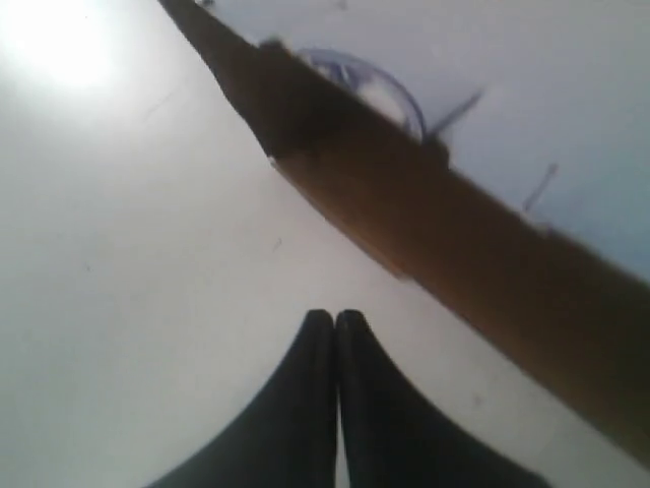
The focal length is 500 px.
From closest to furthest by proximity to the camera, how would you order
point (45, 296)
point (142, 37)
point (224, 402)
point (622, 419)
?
point (622, 419) < point (224, 402) < point (45, 296) < point (142, 37)

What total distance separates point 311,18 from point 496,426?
0.828 feet

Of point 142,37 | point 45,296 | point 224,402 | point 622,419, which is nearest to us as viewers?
point 622,419

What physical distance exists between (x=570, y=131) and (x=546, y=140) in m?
0.01

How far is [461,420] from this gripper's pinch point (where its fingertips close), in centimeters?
9.7

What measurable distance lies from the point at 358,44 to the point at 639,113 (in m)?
0.15

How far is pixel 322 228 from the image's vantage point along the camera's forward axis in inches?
9.74

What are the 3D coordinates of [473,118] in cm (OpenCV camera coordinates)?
(7.5, -5.3, 25.0)

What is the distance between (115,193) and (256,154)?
8.9 centimetres

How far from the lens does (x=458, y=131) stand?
24.9 cm

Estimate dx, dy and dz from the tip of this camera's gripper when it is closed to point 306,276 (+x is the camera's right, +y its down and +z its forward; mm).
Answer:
(-8, -8, 117)

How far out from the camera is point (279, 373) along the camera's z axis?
0.297 ft

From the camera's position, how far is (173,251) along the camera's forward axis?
0.27m

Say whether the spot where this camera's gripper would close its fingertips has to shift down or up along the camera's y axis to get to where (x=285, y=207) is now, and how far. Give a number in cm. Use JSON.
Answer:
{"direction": "up", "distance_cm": 4.1}

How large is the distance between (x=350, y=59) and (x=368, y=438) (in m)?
0.26

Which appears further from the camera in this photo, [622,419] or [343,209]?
[343,209]

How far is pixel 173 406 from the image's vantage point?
22.5cm

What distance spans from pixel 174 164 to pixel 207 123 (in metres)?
0.03

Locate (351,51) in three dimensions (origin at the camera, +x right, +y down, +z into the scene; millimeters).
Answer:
(17, -102, 294)

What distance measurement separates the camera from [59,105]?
35.0 centimetres

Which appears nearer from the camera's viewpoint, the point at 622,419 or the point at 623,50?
the point at 622,419

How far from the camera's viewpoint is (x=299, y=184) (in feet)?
0.86

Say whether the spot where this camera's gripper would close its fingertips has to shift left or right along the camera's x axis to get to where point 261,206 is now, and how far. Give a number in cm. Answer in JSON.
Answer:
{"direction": "left", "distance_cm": 3.2}

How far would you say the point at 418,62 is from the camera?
10.90 inches

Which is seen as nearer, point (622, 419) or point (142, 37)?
point (622, 419)

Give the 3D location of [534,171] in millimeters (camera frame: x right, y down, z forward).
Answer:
(96, -25, 228)

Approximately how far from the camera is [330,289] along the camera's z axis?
230 millimetres
